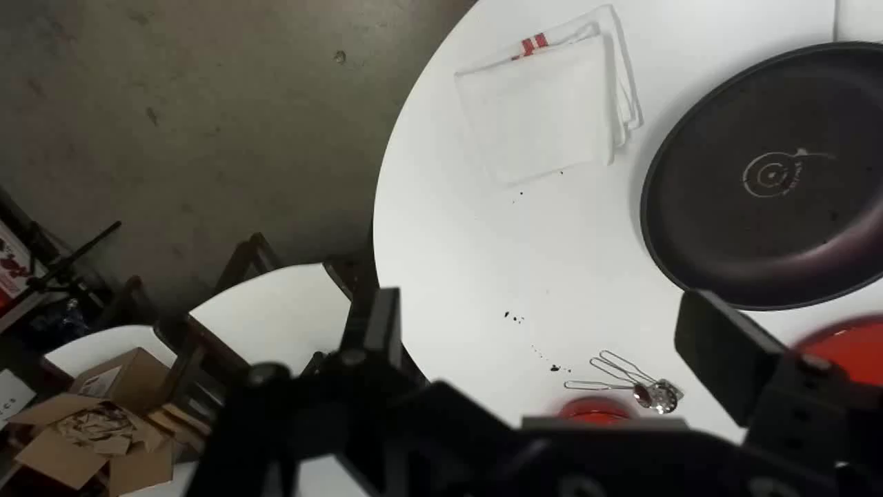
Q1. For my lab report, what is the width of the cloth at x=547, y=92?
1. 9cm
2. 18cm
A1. 2

